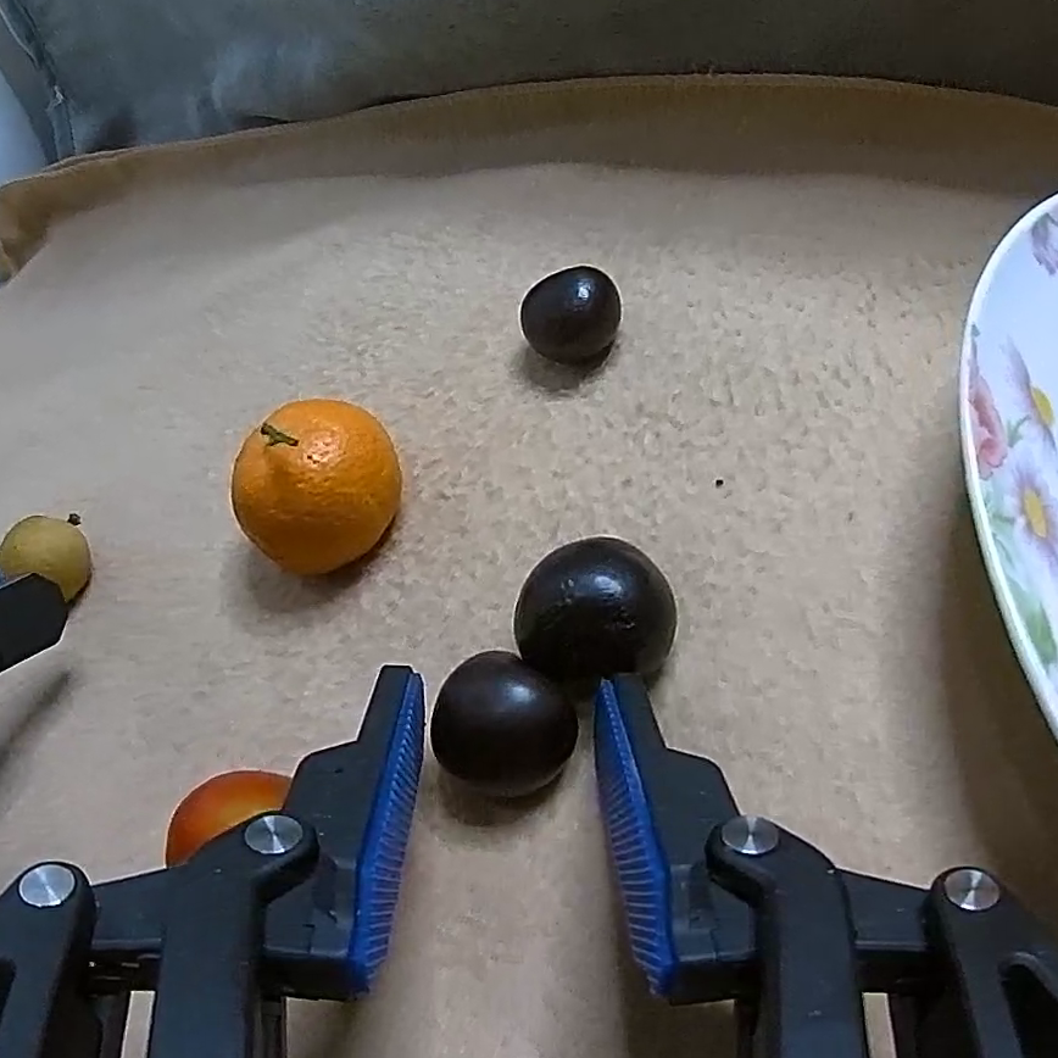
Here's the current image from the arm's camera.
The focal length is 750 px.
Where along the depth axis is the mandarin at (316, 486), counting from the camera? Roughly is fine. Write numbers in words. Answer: Fourteen centimetres
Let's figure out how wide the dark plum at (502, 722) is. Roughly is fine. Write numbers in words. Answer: Two centimetres
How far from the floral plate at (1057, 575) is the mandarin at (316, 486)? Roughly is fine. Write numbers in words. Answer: Thirteen centimetres
